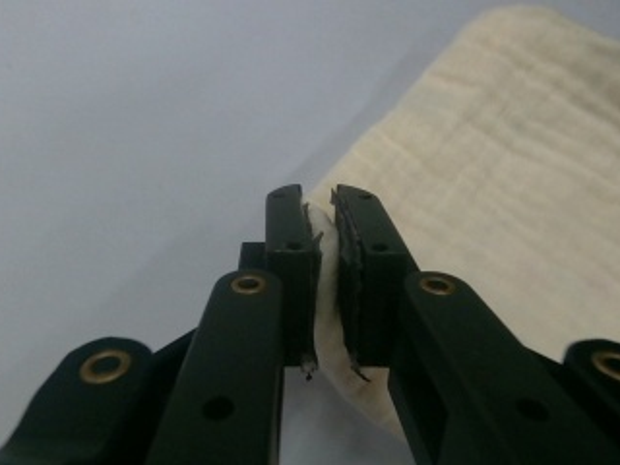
What's the distance from my viewpoint to the cloth seen at (510, 194)? I need it in centimeters. Digits only.
Answer:
14.3
Nearer to camera: the point at (491, 173), or the point at (95, 260)?
Answer:
point at (95, 260)
Distance, the point at (326, 324) to the cloth seen at (510, 194)? I need it in centimeters. Digits only.
Answer:
8.3
Which is the more faraway one, the point at (326, 324) or the point at (192, 258)?
Answer:
point at (192, 258)
How far apart, point to point, are the point at (93, 136) and the point at (6, 425)? I need it in centimeters. Digits only.
Answer:
9.0
i need the depth for the point at (485, 216)
I need it in centimeters. Digits only.
Answer:
13.7
What's the depth to the point at (93, 136)? I need it in centimeters. Digits only.
Answer:
13.9
